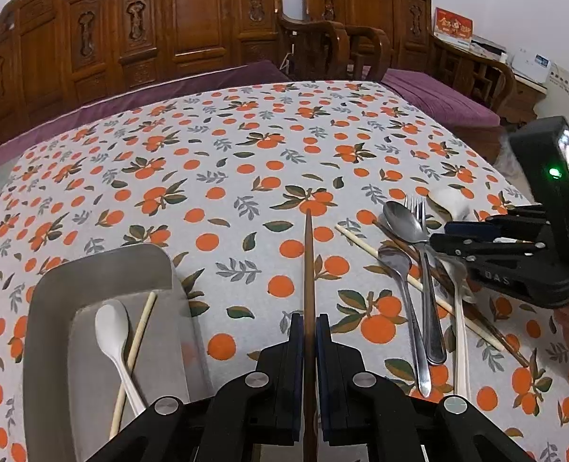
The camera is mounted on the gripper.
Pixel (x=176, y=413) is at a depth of 6 centimetres.
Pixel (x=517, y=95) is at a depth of 101 centimetres.
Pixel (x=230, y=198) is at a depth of 31 centimetres.
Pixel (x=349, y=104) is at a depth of 51 centimetres.
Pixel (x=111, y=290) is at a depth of 21 centimetres.
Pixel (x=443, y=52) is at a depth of 111 centimetres.
